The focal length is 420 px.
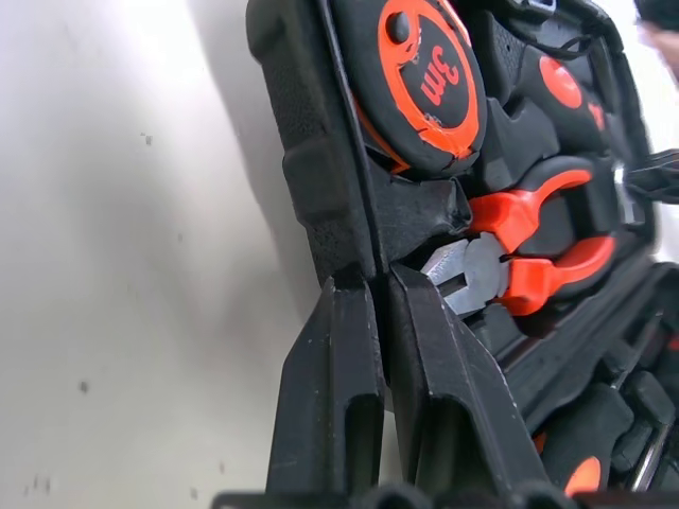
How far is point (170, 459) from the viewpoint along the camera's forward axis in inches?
3.59

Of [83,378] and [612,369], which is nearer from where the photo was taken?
[83,378]

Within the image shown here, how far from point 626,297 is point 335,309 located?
15.9 cm

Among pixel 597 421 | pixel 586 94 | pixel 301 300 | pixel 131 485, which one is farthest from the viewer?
pixel 586 94

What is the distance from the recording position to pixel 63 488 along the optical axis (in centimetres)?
8.0

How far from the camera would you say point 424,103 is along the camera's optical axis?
0.107 meters

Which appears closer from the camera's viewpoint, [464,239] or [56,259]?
[56,259]

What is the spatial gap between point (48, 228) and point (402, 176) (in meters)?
0.085

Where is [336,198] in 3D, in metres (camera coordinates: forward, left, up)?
(0.095, 0.000, 0.013)

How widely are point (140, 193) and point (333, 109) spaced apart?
5.4 cm

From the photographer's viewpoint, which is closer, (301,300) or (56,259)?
(56,259)

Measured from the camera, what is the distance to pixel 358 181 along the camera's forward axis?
9.4 cm

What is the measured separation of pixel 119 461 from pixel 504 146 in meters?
0.136

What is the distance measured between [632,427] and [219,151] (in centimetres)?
18.3

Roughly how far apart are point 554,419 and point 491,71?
0.406 ft

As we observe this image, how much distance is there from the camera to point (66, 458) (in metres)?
0.082

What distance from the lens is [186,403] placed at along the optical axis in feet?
0.316

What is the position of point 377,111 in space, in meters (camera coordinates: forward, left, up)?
(0.099, -0.009, 0.034)

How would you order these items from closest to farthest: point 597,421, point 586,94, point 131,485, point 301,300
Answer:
point 131,485 < point 301,300 < point 597,421 < point 586,94

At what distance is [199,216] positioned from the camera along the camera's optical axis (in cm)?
11.2

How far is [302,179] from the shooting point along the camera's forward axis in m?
0.100

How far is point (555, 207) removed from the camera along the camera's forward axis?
162 millimetres

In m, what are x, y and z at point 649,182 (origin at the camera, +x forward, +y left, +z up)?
(0.198, -0.149, 0.036)
